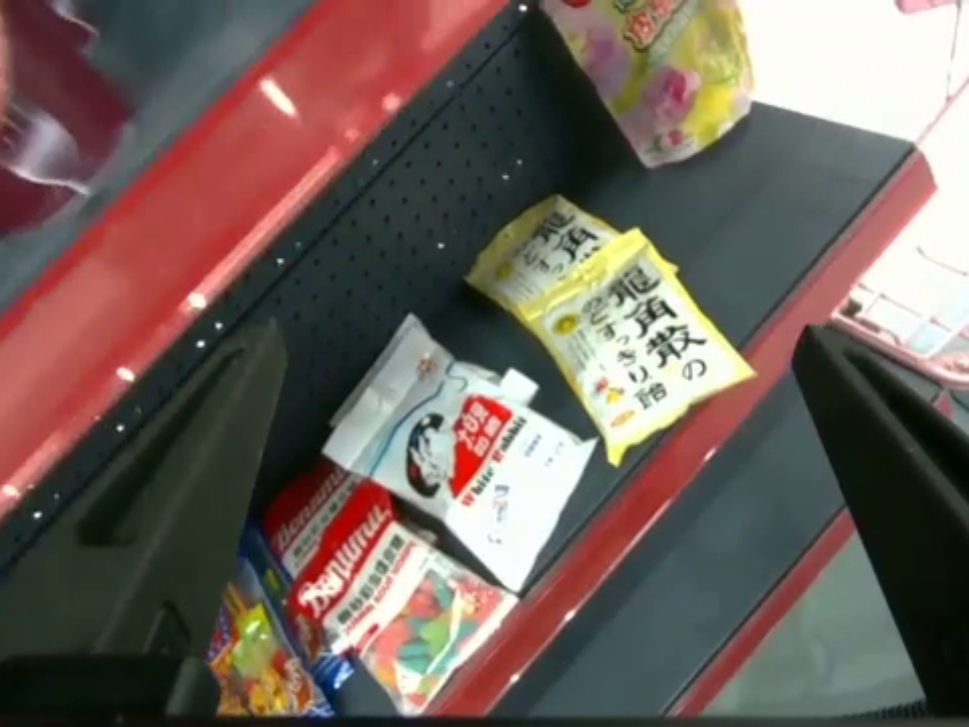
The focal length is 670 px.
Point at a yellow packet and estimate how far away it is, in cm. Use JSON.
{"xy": [644, 356], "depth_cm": 55.5}
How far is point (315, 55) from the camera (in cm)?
21.4
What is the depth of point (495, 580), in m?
0.551
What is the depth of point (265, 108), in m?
0.213
